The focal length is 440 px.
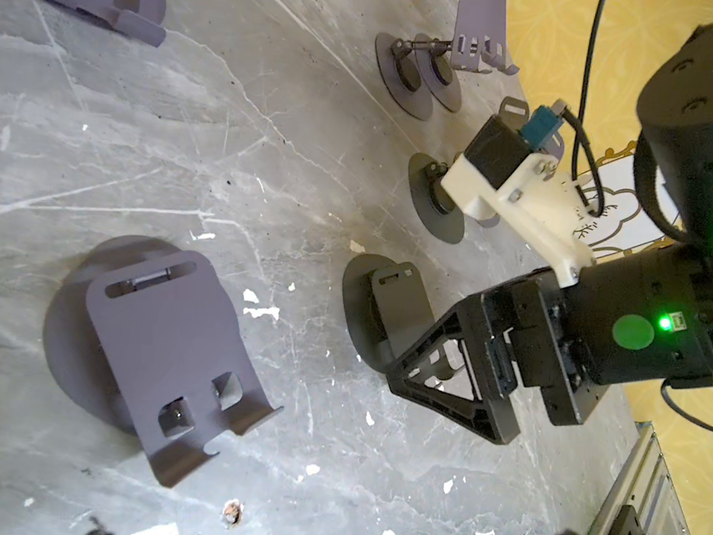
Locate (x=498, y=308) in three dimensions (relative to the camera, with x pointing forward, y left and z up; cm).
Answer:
(22.4, -6.9, -2.0)

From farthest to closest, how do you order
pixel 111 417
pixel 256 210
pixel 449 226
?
1. pixel 449 226
2. pixel 256 210
3. pixel 111 417

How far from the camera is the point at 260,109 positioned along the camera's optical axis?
29.1cm

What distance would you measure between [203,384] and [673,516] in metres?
0.745

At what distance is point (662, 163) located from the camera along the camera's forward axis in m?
0.166

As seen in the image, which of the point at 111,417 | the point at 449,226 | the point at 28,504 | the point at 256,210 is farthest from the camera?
the point at 449,226

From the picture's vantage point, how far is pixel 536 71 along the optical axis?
0.762m

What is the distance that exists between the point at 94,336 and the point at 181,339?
0.115 ft

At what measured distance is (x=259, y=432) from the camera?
216 millimetres

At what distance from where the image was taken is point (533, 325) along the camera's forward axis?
8.41 inches

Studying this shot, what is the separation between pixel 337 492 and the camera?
9.39 inches

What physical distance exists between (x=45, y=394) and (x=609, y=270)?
0.245 meters

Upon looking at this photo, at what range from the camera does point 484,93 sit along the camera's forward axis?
0.602 metres

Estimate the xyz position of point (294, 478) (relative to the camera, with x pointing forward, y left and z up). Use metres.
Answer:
(0.222, 0.033, -0.104)

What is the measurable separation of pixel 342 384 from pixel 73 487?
0.150m

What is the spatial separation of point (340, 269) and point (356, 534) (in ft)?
0.497

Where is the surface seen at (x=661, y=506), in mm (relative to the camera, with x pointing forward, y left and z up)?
(612, -412, -307)

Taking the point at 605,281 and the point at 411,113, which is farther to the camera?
the point at 411,113

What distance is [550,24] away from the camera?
0.747 meters

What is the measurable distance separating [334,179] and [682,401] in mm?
653

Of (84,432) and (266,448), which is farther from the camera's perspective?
(266,448)

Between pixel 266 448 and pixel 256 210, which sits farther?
pixel 256 210

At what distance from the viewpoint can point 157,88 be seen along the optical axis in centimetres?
23.8
